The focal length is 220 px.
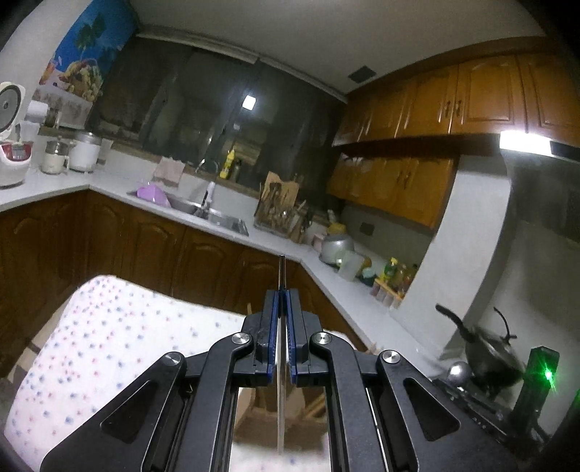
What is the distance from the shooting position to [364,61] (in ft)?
3.82

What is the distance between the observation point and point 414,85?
956 millimetres

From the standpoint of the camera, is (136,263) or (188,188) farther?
(188,188)

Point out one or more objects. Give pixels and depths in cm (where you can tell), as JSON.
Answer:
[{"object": "thin metal utensil", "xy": [282, 276]}, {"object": "dotted white cloth", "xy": [109, 345], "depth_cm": 29.7}]

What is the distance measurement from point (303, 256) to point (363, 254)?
53.3 centimetres

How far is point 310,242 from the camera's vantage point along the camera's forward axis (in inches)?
75.08

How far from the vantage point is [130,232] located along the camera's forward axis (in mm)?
1093

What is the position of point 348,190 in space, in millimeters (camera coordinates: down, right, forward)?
(-365, 526, 1616)

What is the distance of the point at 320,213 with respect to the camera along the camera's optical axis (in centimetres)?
203.4

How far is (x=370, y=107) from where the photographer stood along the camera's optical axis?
1.40m

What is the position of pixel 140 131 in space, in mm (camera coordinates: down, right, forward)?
(-938, -1218, 1517)

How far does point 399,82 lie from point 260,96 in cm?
117.8

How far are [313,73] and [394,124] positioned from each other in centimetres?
103.6

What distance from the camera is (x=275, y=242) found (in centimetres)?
148.9

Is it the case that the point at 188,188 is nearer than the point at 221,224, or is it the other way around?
the point at 221,224

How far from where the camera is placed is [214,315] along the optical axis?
55.0cm

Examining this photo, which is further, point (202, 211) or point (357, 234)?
point (357, 234)

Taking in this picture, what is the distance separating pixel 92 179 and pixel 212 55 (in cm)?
149.9
